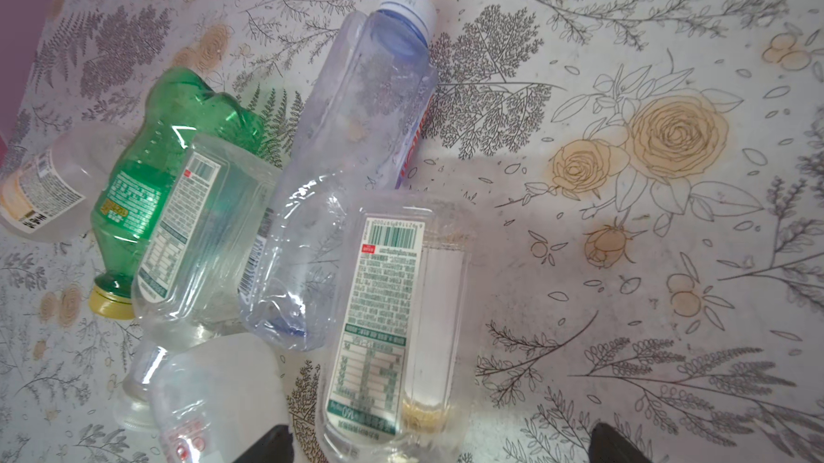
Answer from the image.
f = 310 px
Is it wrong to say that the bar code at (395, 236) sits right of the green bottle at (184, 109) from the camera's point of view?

no

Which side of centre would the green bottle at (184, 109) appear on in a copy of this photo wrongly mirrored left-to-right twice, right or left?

left

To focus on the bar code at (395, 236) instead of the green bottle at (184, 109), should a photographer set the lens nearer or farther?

nearer

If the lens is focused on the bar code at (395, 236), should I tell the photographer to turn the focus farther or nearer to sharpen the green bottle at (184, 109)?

farther

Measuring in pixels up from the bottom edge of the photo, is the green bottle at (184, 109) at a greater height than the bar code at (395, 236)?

yes

